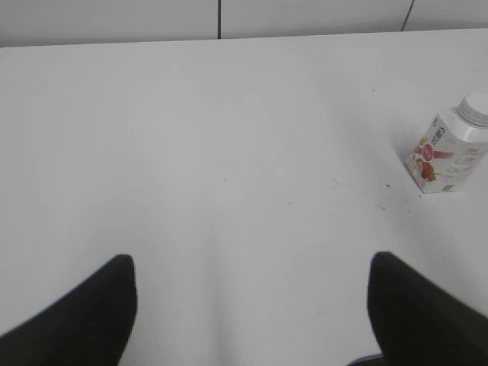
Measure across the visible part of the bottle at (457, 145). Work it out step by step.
Physical size ~ 6.1 cm
Edge pixels: (431, 124), (479, 162)
Size in the image = sqrt((479 - 431)**2 + (162 - 124)**2) = 61 px
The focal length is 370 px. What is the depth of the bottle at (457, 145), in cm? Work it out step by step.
Distance = focal length * physical size / size in the image = 370 * 6.1 / 61 = 37.0 cm
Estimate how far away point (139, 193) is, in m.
0.424
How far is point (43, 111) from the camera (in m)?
0.515
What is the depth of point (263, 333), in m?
0.323
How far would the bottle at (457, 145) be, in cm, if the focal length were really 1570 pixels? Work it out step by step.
Distance = focal length * physical size / size in the image = 1570 * 6.1 / 61 = 157.0 cm
